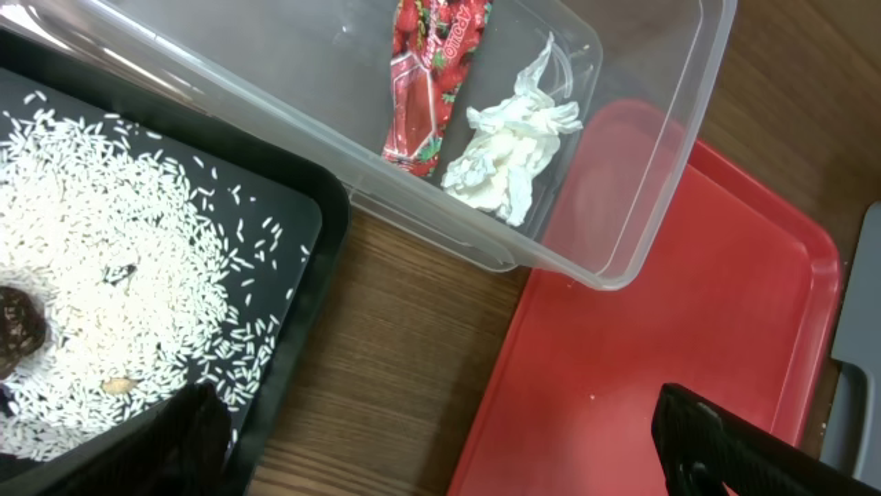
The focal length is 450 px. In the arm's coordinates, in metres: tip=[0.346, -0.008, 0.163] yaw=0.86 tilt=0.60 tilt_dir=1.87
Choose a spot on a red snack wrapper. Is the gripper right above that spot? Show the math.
Red snack wrapper: at (438, 25)
Going straight down, the gripper lands at: (336, 317)
Offset right in the image ≈ 0.052 m
Offset up in the image ≈ 0.174 m
Image right, in the arm's axes = (cos(yaw), sin(yaw)) = (cos(0.86), sin(0.86)) = (0.652, 0.758)
Image up, in the arm's axes = (-sin(yaw), cos(yaw)) = (-0.758, 0.652)
Move = offset right × image right + offset up × image up = 0.052 × (0.652, 0.758) + 0.174 × (-0.758, 0.652) = (-0.098, 0.153) m
Goal = tip + move = (0.346, -0.008) + (-0.098, 0.153) = (0.248, 0.145) m
Length of the move = √((-0.098)² + 0.153²) = 0.182 m
Lined up (within 0.02 m)? 0.182 ≥ 0.02, so no
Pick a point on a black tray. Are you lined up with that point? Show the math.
Black tray: at (69, 76)
Going straight down, the gripper lands at: (336, 317)
Offset right in the image ≈ -0.123 m
Offset up in the image ≈ 0.112 m
Image right, in the arm's axes = (cos(yaw), sin(yaw)) = (cos(0.86), sin(0.86)) = (0.652, 0.758)
Image up, in the arm's axes = (-sin(yaw), cos(yaw)) = (-0.758, 0.652)
Move = offset right × image right + offset up × image up = -0.123 × (0.652, 0.758) + 0.112 × (-0.758, 0.652) = (-0.165, -0.020) m
Goal = tip + move = (0.346, -0.008) + (-0.165, -0.020) = (0.181, -0.028) m
Length of the move = √((-0.165)² + (-0.020)²) = 0.166 m
Lined up (within 0.02 m)? 0.166 ≥ 0.02, so no
